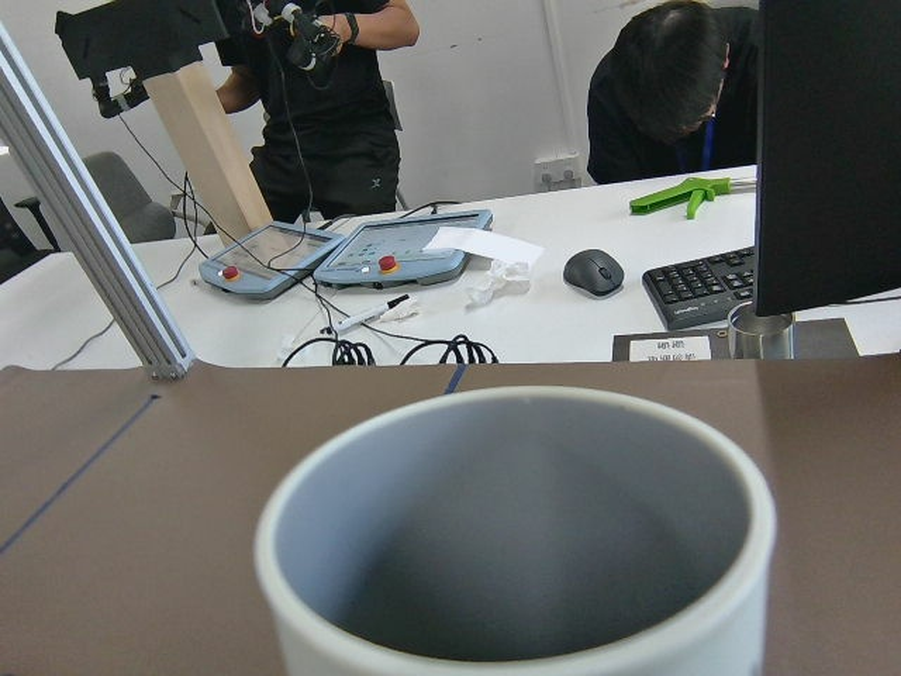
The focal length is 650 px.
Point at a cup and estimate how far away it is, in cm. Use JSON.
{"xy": [504, 531], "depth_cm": 14.6}
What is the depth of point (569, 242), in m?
1.09
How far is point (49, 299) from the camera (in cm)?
157.0
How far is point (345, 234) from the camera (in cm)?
132.8
